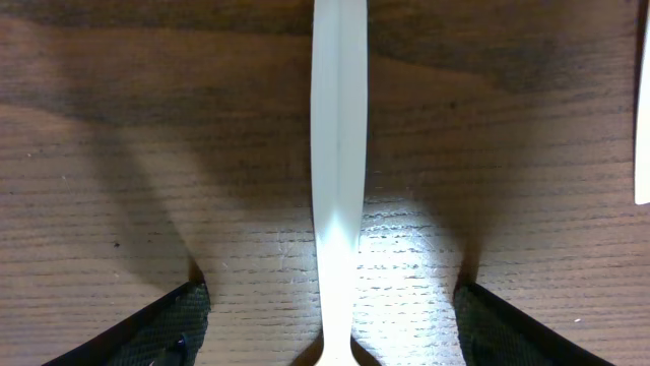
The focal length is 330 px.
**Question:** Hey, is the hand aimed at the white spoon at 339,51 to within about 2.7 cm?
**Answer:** no

